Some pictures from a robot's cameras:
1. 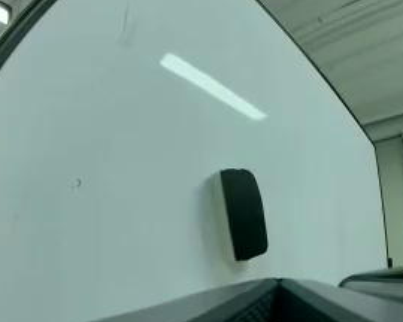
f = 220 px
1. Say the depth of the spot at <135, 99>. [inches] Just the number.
9.5
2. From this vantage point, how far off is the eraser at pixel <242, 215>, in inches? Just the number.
10.3
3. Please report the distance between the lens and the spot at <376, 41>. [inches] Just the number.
51.0
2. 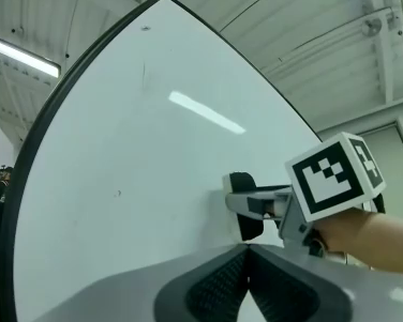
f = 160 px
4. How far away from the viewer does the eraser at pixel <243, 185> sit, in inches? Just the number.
9.9
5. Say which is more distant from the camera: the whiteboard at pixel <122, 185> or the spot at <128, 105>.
spot at <128, 105>
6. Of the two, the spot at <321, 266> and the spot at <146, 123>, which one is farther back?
spot at <146, 123>
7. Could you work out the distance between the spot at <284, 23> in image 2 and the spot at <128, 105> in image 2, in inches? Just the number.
63.3
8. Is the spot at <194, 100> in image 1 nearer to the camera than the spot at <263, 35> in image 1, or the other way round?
spot at <194, 100> in image 1
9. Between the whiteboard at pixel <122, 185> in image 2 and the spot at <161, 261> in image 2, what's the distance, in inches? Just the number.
4.0
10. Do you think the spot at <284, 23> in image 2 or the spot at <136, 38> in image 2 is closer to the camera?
spot at <136, 38> in image 2
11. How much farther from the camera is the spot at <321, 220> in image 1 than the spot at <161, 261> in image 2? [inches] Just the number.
8.2
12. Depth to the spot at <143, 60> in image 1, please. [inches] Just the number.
10.1
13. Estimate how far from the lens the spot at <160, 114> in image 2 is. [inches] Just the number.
9.8
